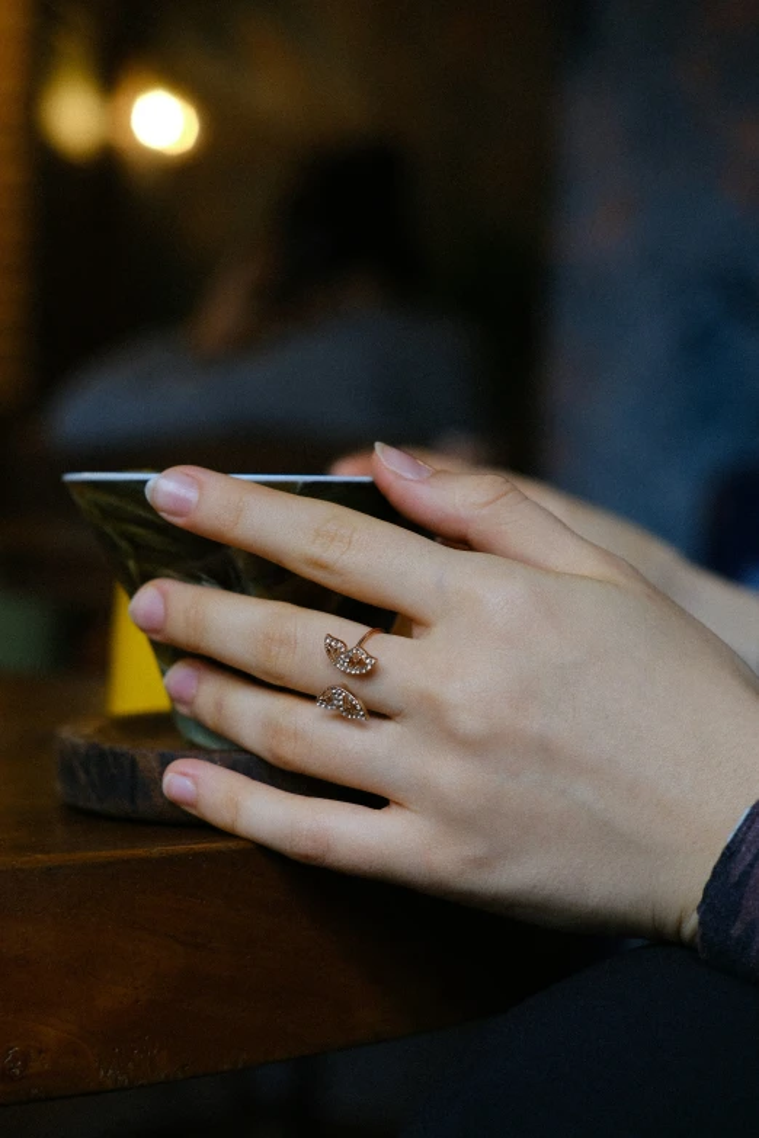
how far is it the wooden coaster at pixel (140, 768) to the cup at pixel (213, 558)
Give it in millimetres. 61 mm
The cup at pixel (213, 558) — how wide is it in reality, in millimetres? 85 mm
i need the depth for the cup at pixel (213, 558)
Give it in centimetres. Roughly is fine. 46 cm
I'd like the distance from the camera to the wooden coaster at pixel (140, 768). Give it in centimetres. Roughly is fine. 46 cm
